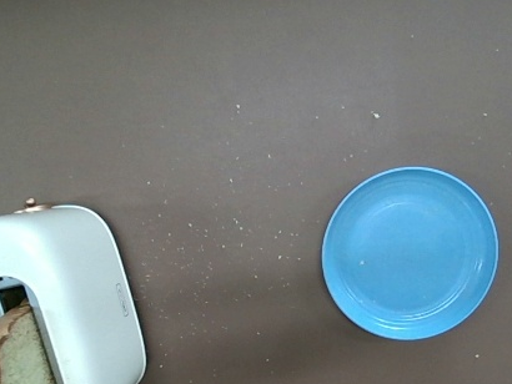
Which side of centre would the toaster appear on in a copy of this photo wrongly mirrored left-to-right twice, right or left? Left.
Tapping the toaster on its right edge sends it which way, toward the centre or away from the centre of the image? Away from the centre.
